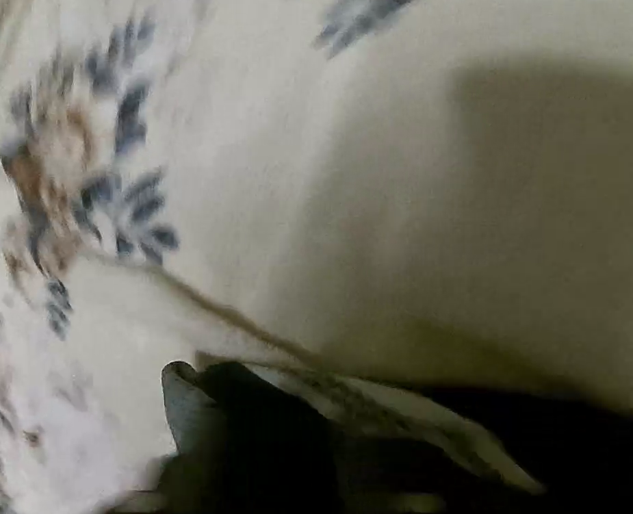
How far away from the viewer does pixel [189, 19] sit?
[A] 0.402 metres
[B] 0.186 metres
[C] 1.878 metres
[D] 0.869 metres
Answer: [B]
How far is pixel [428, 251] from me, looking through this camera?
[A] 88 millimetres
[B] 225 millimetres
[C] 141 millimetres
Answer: [C]
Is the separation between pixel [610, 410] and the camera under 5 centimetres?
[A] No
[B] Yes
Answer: [A]
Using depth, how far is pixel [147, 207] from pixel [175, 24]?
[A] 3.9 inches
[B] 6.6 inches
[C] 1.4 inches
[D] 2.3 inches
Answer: [A]
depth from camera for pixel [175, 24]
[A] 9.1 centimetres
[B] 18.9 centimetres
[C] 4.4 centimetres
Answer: [B]
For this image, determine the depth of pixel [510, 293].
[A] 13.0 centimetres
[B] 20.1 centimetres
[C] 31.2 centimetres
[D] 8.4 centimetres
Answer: [A]
